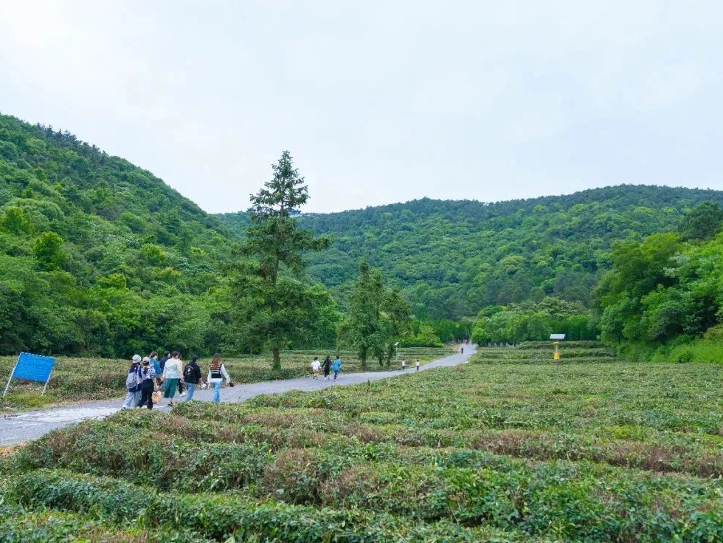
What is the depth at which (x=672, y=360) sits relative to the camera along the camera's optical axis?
146 feet

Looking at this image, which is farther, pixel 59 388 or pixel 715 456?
pixel 59 388

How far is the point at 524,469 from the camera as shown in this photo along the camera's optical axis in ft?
23.3

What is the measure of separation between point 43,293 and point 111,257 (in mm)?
28170

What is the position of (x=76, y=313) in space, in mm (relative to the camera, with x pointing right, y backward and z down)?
(-22212, -40496, 3281)

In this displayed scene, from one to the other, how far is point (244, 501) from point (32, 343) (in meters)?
36.9

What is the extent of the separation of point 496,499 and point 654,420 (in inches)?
300

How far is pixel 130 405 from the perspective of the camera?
50.3 ft

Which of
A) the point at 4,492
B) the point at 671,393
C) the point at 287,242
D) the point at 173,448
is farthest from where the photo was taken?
the point at 287,242

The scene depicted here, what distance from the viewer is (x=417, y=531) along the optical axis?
522cm

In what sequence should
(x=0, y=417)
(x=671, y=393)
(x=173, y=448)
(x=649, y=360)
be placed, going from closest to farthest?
1. (x=173, y=448)
2. (x=0, y=417)
3. (x=671, y=393)
4. (x=649, y=360)

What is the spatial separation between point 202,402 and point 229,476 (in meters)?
5.82

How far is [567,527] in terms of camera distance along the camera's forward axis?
553cm

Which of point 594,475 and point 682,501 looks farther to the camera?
point 594,475

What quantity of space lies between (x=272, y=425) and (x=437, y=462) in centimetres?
415

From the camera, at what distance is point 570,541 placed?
17.4 feet

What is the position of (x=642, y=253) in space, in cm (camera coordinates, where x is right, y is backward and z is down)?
(2932, -5437, -184)

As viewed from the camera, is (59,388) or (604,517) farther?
(59,388)

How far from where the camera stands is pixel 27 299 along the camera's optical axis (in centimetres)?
3634

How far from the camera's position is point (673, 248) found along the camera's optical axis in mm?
54660

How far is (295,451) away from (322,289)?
2751cm

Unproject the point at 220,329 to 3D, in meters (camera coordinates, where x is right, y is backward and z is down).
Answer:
(-8.96, -33.16, 3.72)

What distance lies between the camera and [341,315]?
79428 millimetres
